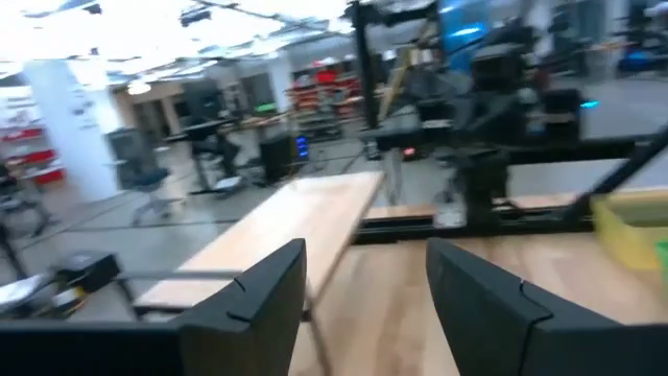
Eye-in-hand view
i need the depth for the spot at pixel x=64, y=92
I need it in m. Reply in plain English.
Around 3.93 meters.
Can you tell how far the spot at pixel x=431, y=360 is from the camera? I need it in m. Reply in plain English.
It's 0.38 meters away.
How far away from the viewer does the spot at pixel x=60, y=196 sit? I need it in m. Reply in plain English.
The camera is 4.13 meters from the spot at pixel x=60, y=196.
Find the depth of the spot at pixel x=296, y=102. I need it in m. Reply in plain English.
Its depth is about 4.33 meters.
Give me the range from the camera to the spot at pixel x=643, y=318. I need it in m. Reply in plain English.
It's about 0.38 meters away.
